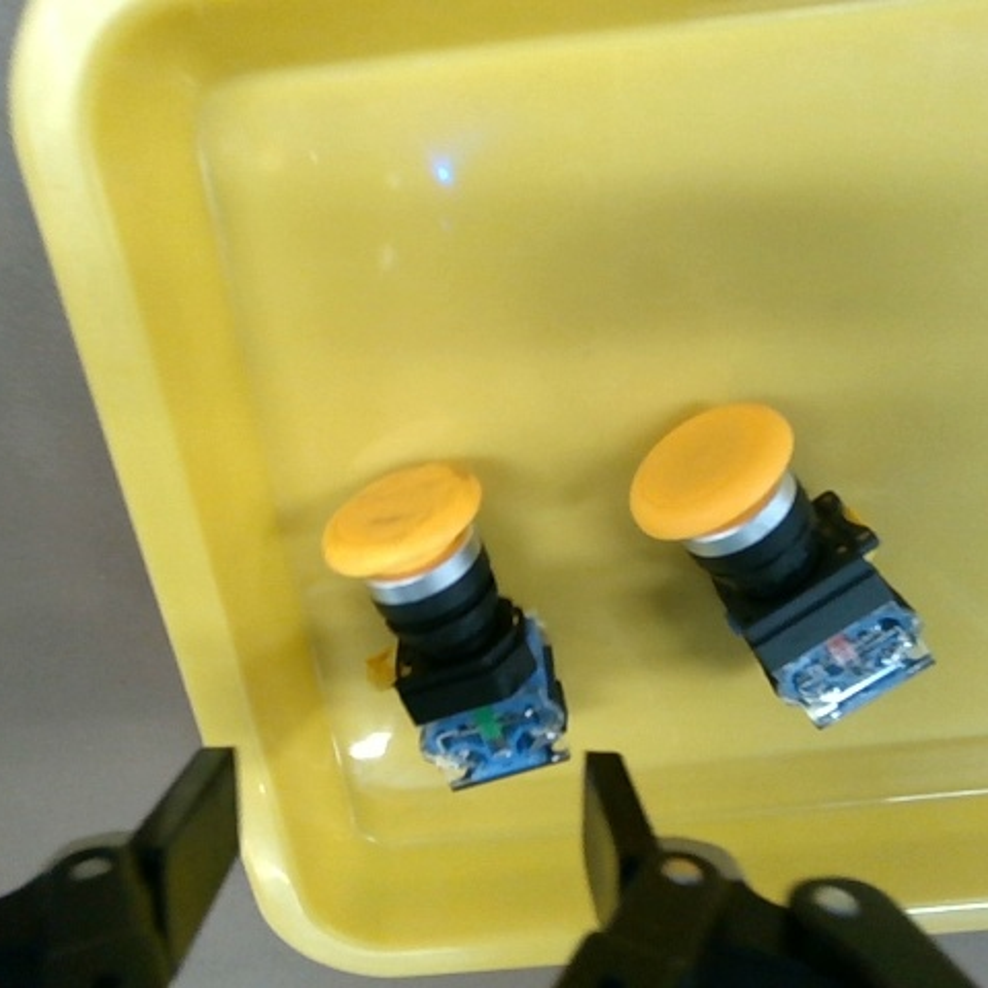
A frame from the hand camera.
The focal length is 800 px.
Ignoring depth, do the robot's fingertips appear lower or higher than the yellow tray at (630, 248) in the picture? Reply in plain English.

In the picture, the robot's fingertips appear lower than the yellow tray at (630, 248).

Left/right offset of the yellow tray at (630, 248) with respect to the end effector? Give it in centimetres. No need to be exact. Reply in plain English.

Taken left-right from the claw, the yellow tray at (630, 248) is located 5 cm to the right.

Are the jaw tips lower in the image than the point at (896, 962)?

No.

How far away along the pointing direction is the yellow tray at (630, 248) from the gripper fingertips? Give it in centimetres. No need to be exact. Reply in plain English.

In the pointing direction, the distance still to close between the jaws and the yellow tray at (630, 248) is 3 cm.

